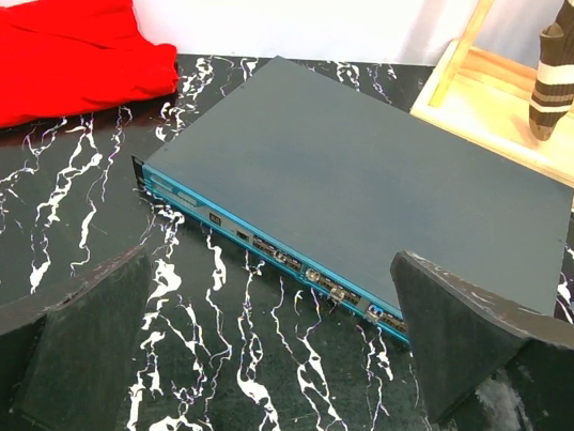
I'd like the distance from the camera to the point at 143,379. That's 362 millimeters.
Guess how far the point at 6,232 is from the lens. The camera is 430 millimeters from the point at 6,232.
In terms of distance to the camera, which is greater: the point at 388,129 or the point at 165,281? It would be the point at 388,129.
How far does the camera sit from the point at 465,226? About 459 millimeters from the camera.
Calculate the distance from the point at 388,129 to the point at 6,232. 460 millimeters or so.
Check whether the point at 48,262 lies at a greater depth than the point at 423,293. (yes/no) yes
